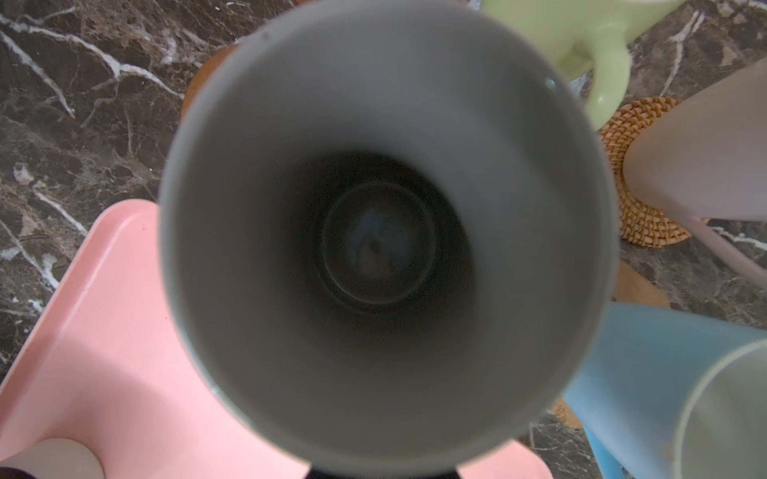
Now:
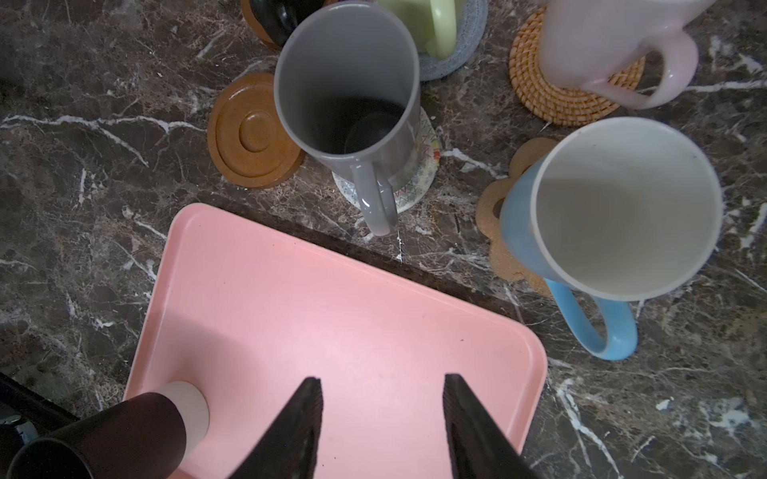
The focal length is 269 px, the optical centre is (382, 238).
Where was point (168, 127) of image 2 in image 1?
[119, 70]
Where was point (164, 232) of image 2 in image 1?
[83, 222]
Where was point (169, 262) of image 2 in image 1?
[84, 268]
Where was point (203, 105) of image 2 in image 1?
[183, 58]
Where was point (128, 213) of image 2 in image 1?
[25, 177]
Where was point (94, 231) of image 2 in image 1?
out of view
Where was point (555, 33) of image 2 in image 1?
[682, 155]
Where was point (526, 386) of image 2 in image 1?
out of view
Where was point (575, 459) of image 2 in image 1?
out of view
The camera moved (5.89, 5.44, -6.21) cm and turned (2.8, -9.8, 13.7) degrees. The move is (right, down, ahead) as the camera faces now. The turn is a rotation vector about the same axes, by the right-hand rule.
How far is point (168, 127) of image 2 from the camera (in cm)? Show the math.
In image 1: (119, 70)
Lens distortion: small, but non-square pixels can throw off triangulation
Depth by eye ~ 30.1 cm
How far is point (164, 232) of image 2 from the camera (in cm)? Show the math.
In image 1: (83, 222)
Lens distortion: small
Without the rotation = (83, 222) rotated by (-2.8, 9.8, -13.7) degrees = (174, 292)
Parallax in y = 292 - 232 = 60 px
Pixels from centre = 292 - 238 = 54 px
Depth = (focal length * move down - pixels from centre * move ahead) / parallax = (269 * 5.44 - 54 * (-6.21)) / 60 = (1463.36 - (-335.34)) / 60 = 1798.7 / 60 = 30.0 cm
